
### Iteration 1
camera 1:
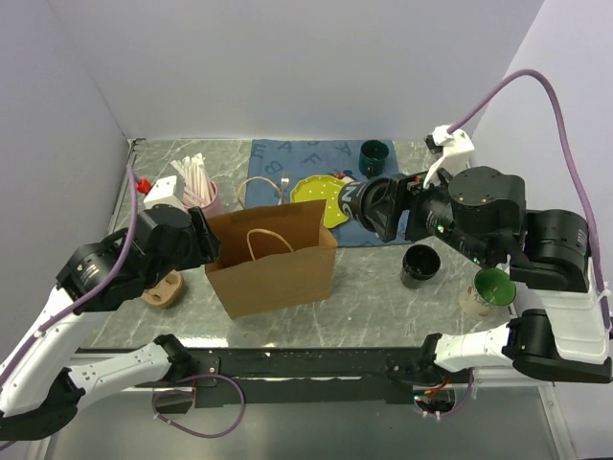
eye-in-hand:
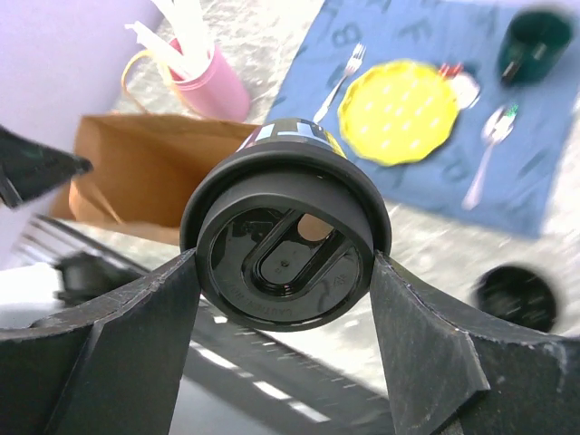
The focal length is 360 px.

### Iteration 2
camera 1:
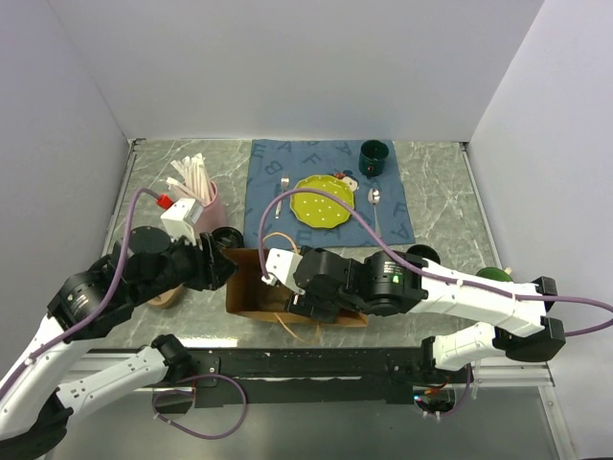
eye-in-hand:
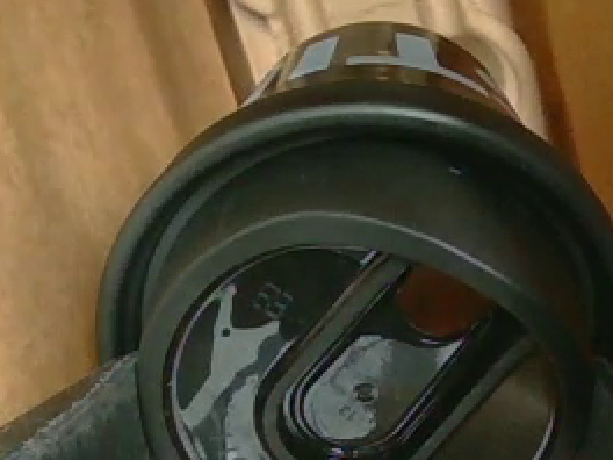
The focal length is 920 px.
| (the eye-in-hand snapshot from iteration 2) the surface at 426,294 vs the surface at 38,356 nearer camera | the surface at 426,294 |
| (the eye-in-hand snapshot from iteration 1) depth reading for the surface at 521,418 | 2.1 in |
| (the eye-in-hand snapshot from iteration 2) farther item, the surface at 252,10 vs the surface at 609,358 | the surface at 252,10 |
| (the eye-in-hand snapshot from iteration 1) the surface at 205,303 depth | 24.8 in |
